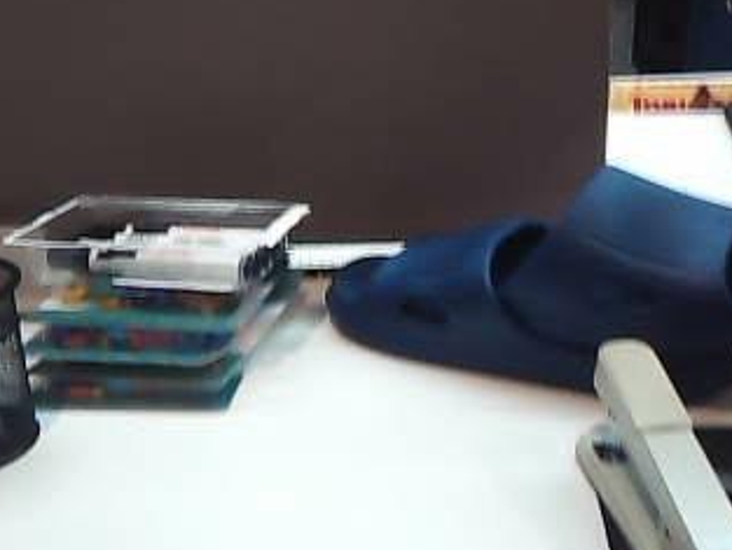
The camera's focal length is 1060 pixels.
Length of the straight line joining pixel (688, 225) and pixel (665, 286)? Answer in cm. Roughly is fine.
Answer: roughly 4 cm
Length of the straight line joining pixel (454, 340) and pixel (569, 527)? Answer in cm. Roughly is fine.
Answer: roughly 18 cm
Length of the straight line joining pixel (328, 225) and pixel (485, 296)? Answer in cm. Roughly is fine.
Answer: roughly 22 cm
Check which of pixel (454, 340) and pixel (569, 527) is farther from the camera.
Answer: Pixel (454, 340) is further away.
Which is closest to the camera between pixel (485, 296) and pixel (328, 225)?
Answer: Pixel (485, 296), it seems.
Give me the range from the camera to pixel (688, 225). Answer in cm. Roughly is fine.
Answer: That's 60 cm.
